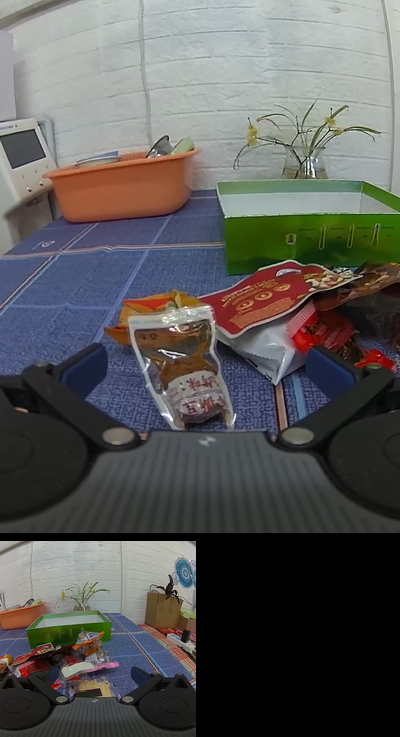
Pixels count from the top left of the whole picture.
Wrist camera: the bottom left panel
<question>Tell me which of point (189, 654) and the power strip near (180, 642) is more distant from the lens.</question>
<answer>the power strip near (180, 642)</answer>
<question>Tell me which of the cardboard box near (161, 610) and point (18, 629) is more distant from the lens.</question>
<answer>the cardboard box near (161, 610)</answer>
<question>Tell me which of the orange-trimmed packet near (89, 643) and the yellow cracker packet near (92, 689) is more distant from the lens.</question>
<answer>the orange-trimmed packet</answer>
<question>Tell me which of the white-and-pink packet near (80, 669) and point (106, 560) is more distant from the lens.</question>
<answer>point (106, 560)</answer>
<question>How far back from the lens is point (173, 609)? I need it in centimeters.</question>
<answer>approximately 67.6 cm</answer>
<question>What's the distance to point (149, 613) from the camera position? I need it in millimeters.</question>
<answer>approximately 771 mm</answer>
